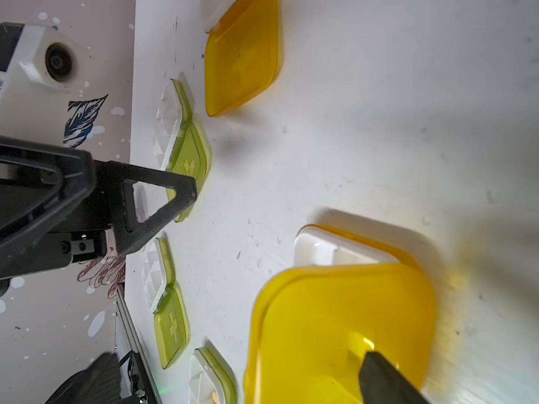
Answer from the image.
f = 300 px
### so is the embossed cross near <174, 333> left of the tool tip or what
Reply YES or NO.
YES

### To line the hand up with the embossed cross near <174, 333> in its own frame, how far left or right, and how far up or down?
left: 87 mm, then down: 231 mm

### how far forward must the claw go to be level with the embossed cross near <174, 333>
210 mm

